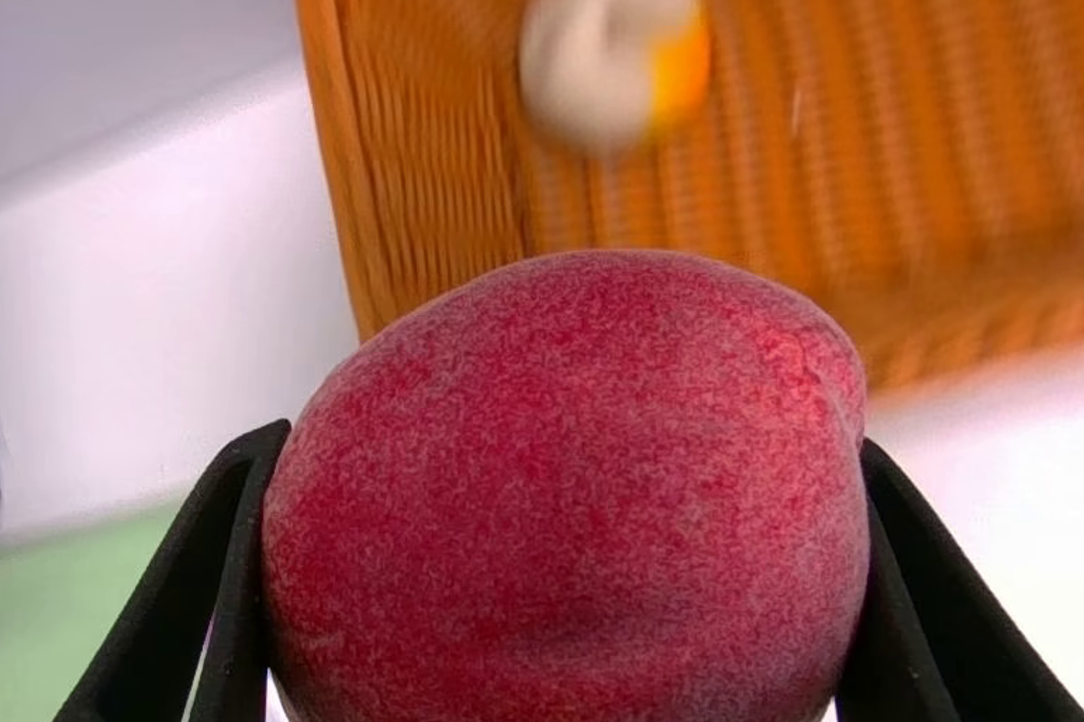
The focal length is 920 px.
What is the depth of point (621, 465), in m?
0.084
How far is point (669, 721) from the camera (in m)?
0.084
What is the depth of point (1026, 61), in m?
0.281
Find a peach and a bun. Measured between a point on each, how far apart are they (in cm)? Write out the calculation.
Peach: at (569, 556), depth ≈ 8.3 cm
Bun: at (611, 49), depth ≈ 28.2 cm
Difference in the image plane ≈ 14.8 cm
Depth difference = 28.2 − 8.3 = 19.9 cm
Distance = √(difference in the image plane² + depth difference²) = √(14.8² + 19.9²) = 24.8 cm
